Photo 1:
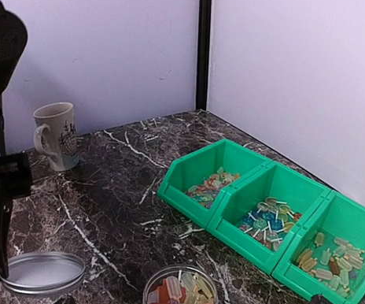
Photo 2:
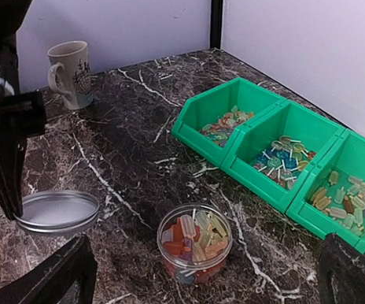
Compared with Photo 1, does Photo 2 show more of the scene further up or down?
down
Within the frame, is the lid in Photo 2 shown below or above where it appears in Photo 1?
above
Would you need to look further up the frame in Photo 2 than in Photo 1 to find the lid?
yes
